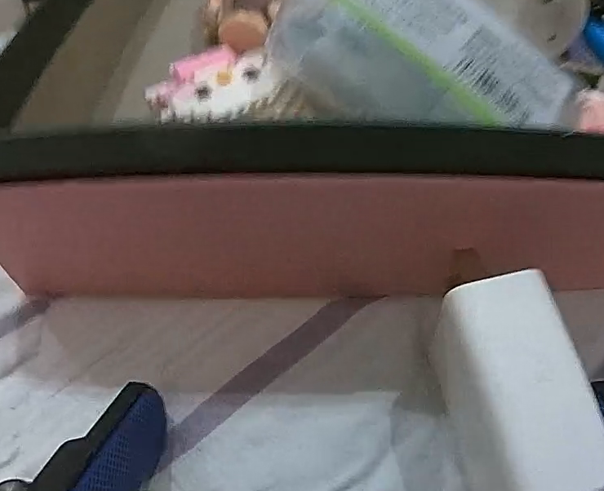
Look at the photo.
Could you estimate how far the white rectangular charger block at (520, 400) is from the camera? (Unit: centimeters) 8.7
Which is farther away in this picture, the point at (25, 23) or the point at (371, 211)? point at (25, 23)
If I'm looking through this camera, how far away is the point at (31, 347)? (Unit: centimeters) 12.6
Tell me the distance between the camera and the point at (470, 40). (Unit: centimeters) 12.7
How far is the point at (25, 23) to the point at (371, 211)? (Unit: centimeters) 11.8
